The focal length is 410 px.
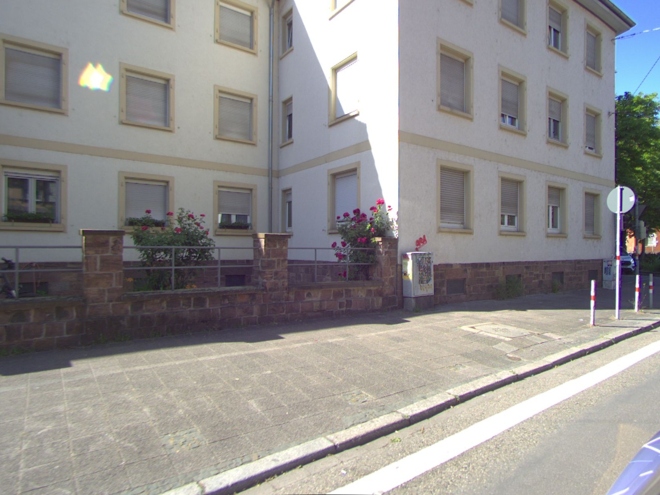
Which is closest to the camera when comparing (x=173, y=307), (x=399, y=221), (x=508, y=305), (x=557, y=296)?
(x=173, y=307)

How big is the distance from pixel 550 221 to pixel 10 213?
1548 cm

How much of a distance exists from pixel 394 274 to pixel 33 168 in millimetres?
9564

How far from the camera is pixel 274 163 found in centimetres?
1436

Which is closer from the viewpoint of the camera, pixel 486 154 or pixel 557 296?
pixel 486 154

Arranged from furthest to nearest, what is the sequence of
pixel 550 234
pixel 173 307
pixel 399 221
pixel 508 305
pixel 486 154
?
pixel 550 234 → pixel 486 154 → pixel 508 305 → pixel 399 221 → pixel 173 307

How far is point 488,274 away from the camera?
11.5 meters

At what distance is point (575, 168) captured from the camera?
1437cm

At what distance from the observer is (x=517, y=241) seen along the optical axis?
12.3 meters

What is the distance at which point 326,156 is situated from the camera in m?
12.0

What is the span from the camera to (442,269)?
406 inches

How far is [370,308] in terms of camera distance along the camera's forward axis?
352 inches

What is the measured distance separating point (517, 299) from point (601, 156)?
26.5 ft

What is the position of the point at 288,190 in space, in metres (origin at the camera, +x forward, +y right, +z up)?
(14.17, -1.41, 1.90)

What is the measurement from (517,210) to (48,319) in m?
12.1

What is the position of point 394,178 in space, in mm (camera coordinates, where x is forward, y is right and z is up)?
(9619, 1537, 1561)

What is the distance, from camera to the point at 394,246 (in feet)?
31.0

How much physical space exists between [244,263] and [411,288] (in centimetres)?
390

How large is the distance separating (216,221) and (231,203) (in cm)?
84

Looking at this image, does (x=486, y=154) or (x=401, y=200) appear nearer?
(x=401, y=200)

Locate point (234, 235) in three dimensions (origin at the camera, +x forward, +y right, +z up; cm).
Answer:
(1351, -316, 40)

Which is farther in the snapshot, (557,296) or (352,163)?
(557,296)

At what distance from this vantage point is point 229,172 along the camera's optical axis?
13399mm
